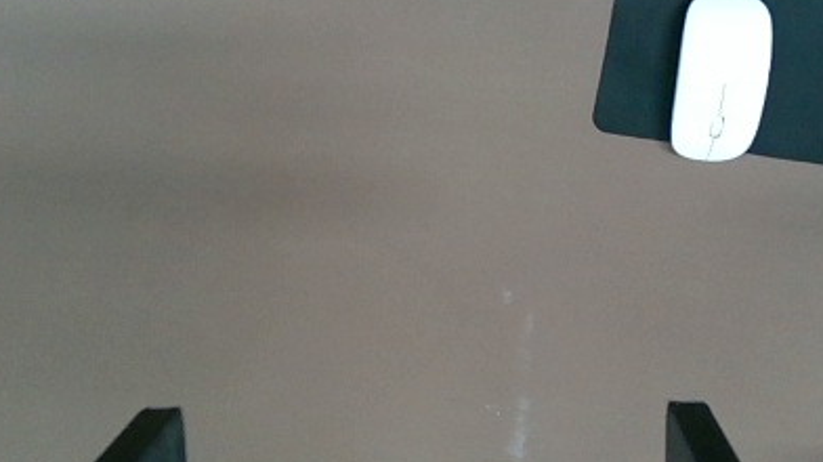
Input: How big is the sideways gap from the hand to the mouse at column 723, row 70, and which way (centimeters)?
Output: Roughly 16.3 centimeters right for the mouse at column 723, row 70.
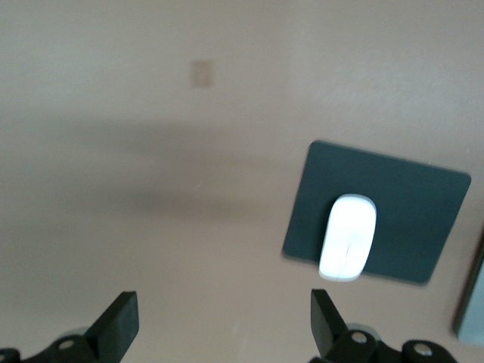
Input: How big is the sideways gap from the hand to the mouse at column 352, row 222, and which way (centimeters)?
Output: Roughly 14.2 centimeters right for the mouse at column 352, row 222.
